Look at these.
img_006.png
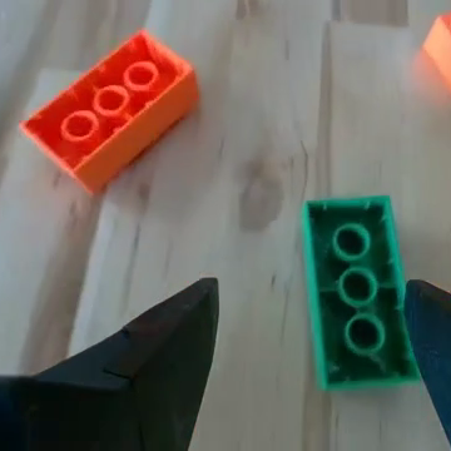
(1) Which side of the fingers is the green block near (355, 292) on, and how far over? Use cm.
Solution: 1.6 to the right
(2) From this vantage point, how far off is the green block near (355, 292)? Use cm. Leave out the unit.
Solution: 14.6
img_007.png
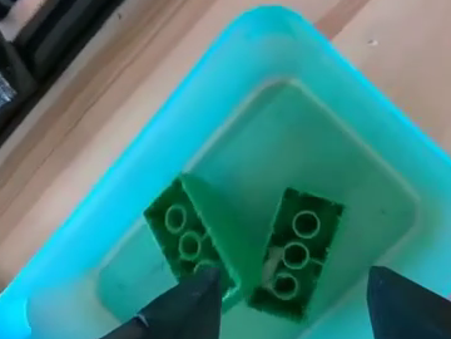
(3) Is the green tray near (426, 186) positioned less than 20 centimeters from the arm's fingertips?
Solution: yes
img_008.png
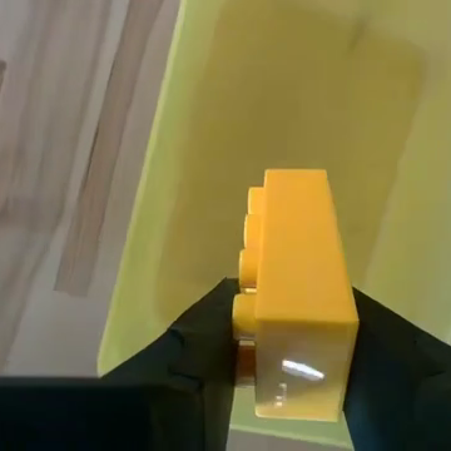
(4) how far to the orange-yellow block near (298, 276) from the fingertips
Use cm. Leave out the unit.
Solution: 2.5
